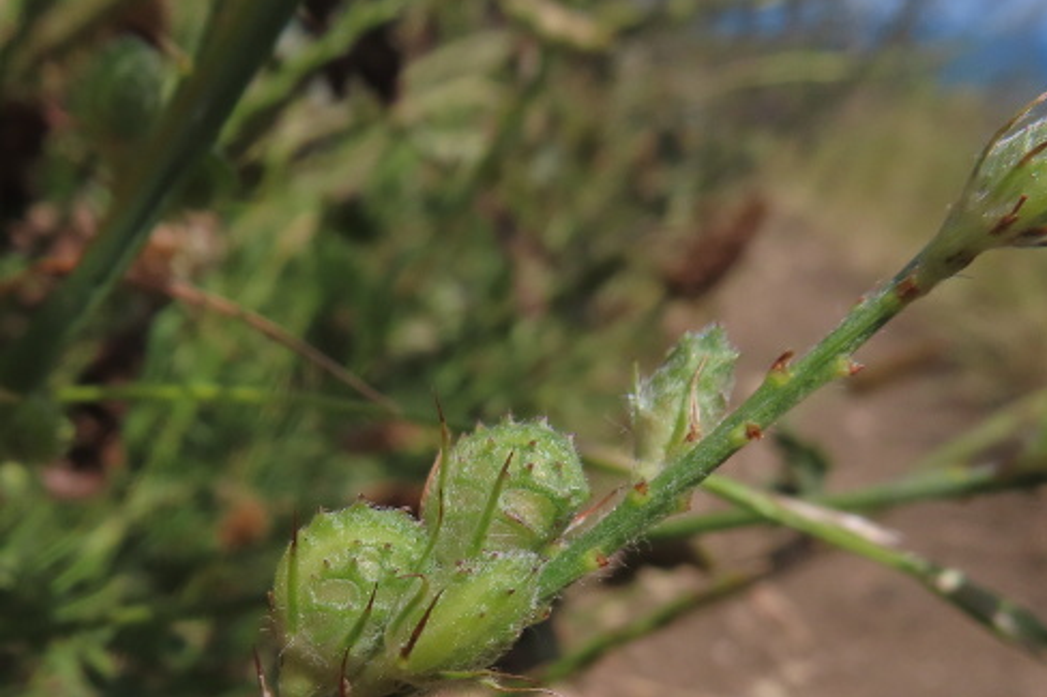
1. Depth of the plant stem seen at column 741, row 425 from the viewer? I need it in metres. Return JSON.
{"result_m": 0.055}
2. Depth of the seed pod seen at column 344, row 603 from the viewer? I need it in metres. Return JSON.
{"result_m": 0.053}
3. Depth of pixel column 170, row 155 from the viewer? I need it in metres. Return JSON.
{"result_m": 0.071}
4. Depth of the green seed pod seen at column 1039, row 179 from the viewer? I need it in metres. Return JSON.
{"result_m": 0.058}
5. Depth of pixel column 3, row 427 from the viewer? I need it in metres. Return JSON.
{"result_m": 0.081}
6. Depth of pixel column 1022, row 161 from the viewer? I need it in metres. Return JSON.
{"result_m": 0.058}
